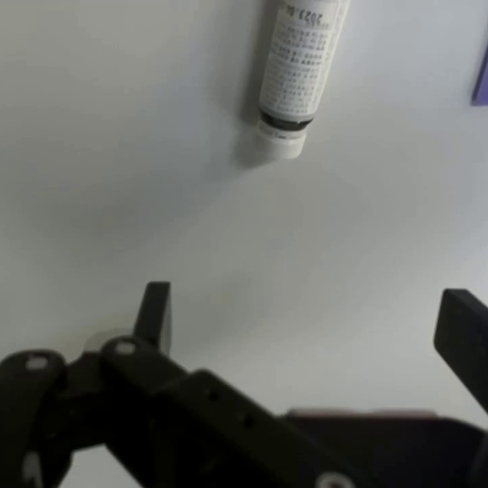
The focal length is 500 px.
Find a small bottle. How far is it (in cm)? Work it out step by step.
Pixel: (308, 26)
Opposite edges: (266, 70), (325, 83)
Size in the image = √((325 - 266)² + (83 - 70)²) = 60 px
Physical size ≈ 2.2 cm
Distance = focal length × physical size / size in the image = 500 × 2.2 / 60 = 18.3 cm
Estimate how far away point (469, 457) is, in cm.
8.6
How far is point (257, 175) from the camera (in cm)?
23.7
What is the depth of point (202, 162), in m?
0.233
